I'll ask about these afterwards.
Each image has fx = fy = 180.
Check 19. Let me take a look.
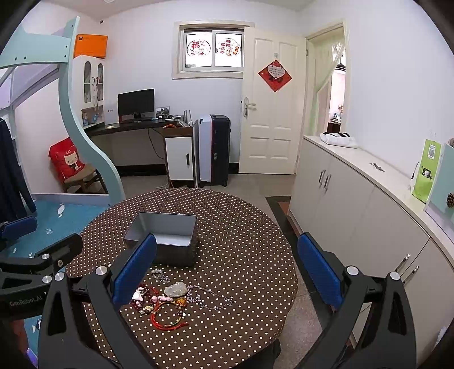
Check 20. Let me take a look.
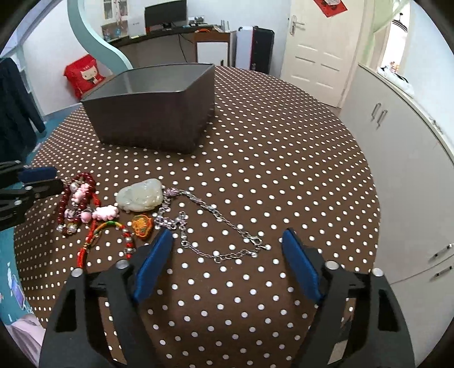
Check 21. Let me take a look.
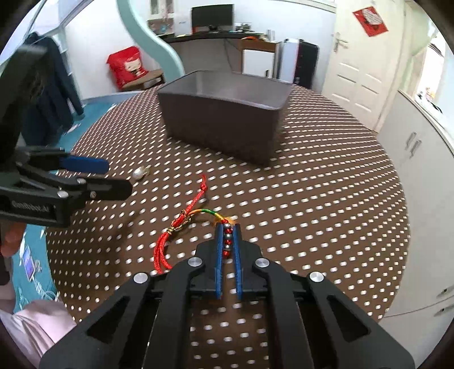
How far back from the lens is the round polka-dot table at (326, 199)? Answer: ~16 cm
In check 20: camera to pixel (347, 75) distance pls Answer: ~142 cm
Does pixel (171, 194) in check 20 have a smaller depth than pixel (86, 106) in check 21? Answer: Yes
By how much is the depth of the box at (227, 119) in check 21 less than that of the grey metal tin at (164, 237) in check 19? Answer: 24 cm
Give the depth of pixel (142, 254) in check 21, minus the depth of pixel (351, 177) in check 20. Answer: -3 cm
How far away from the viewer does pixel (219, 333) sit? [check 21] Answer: ~9 cm
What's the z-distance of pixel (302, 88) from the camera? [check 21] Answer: ~36 cm
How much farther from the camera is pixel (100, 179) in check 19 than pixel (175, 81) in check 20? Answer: 141 cm
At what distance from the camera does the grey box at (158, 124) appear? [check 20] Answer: ~15 cm
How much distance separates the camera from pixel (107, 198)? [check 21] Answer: ~11 cm
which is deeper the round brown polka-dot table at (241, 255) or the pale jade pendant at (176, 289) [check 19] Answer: The round brown polka-dot table
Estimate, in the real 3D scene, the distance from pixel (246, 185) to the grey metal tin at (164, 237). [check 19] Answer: ~179 cm
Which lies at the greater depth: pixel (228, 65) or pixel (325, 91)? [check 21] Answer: Pixel (228, 65)
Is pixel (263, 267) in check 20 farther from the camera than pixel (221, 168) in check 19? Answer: No
